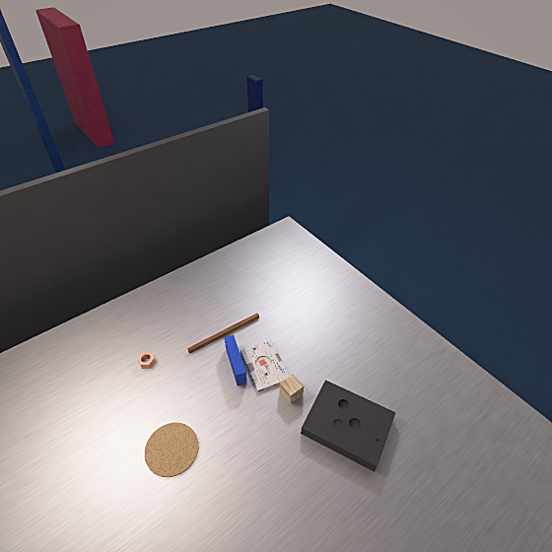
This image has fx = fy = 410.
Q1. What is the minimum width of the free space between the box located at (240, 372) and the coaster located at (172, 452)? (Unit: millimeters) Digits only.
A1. 126

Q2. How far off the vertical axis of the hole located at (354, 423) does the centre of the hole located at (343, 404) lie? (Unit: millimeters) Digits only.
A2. 44

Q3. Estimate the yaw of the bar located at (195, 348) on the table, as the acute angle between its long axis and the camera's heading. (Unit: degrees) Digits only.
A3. 55

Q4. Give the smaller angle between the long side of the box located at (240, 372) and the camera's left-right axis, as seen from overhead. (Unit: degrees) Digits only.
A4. 71

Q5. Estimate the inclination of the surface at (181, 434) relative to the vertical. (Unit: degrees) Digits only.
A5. 90

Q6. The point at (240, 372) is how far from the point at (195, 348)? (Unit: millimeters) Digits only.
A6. 140

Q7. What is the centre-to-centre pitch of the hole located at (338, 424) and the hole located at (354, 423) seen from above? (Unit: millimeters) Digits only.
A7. 33

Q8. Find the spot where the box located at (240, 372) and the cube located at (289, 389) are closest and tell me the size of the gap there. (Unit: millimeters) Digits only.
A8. 72

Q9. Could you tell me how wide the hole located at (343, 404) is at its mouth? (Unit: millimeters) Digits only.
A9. 22

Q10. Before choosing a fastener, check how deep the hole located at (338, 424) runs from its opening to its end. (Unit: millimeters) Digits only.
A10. 4

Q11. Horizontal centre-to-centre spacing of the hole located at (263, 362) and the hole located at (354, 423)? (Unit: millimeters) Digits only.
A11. 233

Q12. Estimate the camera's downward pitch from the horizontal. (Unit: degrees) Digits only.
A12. 46

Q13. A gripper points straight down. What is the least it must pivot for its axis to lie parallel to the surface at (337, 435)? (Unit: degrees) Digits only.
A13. 90

